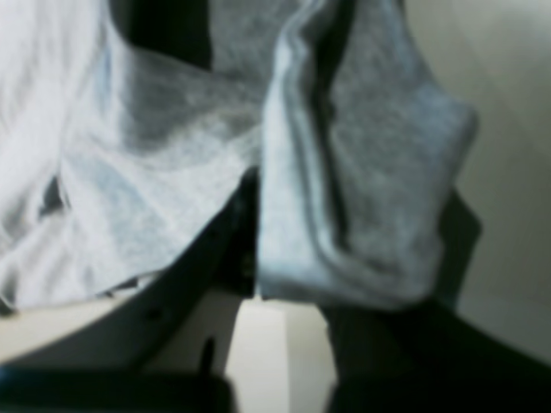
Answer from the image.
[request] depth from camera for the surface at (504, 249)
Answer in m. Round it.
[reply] 0.09 metres
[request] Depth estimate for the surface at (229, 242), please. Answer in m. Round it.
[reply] 0.08 metres
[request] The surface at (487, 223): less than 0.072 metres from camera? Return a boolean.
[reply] false
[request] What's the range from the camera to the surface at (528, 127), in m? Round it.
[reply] 0.08 metres
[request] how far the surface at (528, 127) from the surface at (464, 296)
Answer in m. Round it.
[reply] 0.05 metres
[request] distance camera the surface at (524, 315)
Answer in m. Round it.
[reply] 0.09 metres
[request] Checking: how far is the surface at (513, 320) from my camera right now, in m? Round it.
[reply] 0.09 metres
